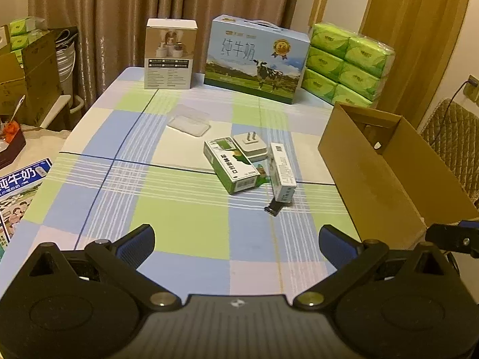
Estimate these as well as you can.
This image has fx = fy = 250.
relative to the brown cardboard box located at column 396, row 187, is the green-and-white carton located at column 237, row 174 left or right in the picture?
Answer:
left
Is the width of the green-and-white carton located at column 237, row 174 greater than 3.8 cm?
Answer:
yes
